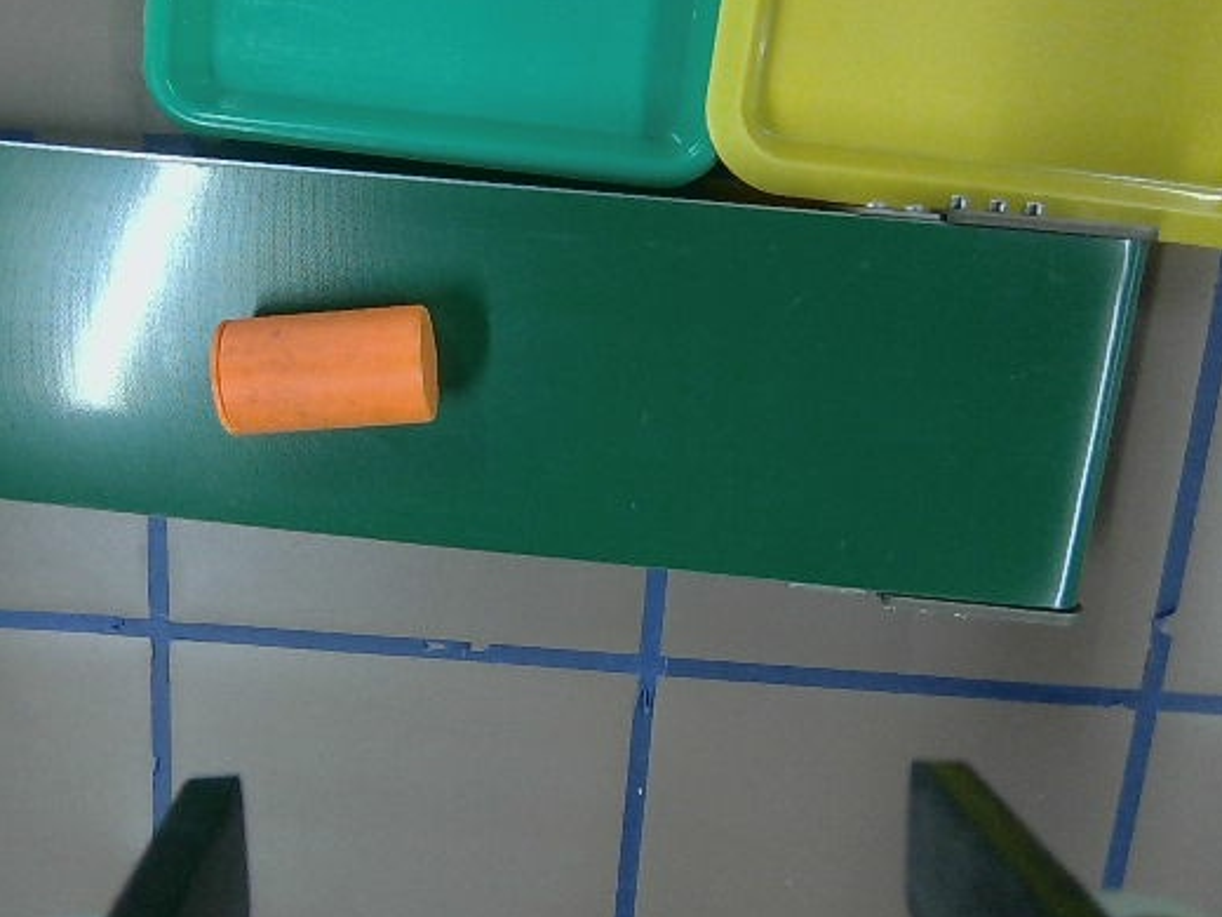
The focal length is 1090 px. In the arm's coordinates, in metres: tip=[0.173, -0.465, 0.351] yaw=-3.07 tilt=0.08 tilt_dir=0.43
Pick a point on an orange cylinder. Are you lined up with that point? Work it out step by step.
Orange cylinder: at (351, 365)
Where the gripper would land: (575, 443)
Gap right in the image ≈ -0.084 m
Gap up in the image ≈ 0.036 m
Image right, in the arm's axes = (cos(yaw), sin(yaw)) = (cos(-3.07), sin(-3.07)) = (-0.997, -0.072)
Image up, in the arm's axes = (-sin(yaw), cos(yaw)) = (0.072, -0.997)
Move = gap right * image right + gap up * image up = -0.084 * (-0.997, -0.072) + 0.036 * (0.072, -0.997) = (0.086, -0.030) m
Target = tip + move = (0.173, -0.465) + (0.086, -0.030) = (0.259, -0.495) m
Distance to move = sqrt(0.086^2 + (-0.030)^2) = 0.091 m
Lined up (within 0.02 m)? 0.091 >= 0.02, so no
